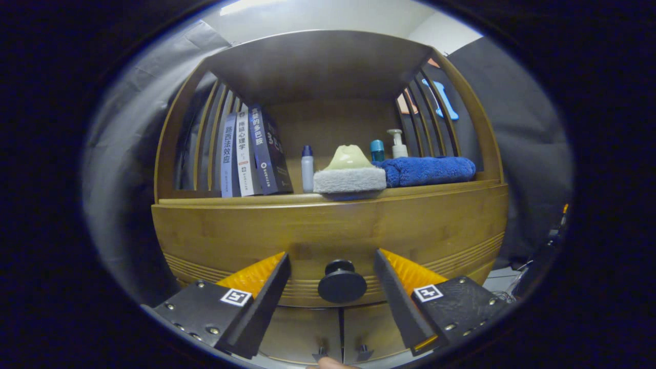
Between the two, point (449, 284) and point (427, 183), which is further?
point (427, 183)

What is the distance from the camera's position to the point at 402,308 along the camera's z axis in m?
0.07

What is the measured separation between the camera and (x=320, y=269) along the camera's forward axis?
5.49 inches

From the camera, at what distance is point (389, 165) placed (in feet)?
0.80

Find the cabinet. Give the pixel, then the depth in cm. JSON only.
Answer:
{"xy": [328, 225], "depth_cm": 13.9}

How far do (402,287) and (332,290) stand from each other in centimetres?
5.2

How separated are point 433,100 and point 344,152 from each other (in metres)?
0.35

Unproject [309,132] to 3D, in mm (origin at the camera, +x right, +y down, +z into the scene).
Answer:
(-72, -218, 508)

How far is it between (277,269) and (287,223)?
0.05 meters

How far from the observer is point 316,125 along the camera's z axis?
1.670ft

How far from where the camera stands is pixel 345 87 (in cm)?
43.5

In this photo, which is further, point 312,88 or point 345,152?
point 312,88

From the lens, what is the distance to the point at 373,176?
139 millimetres

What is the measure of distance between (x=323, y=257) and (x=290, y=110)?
0.55 meters

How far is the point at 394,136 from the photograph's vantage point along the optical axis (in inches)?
17.05

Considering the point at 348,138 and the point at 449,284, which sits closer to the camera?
the point at 449,284

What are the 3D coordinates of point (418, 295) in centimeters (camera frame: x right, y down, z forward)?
(4.5, 6.2, 6.2)

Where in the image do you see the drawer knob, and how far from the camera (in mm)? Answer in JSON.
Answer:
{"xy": [341, 282], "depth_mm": 105}

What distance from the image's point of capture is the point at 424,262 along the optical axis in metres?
0.14
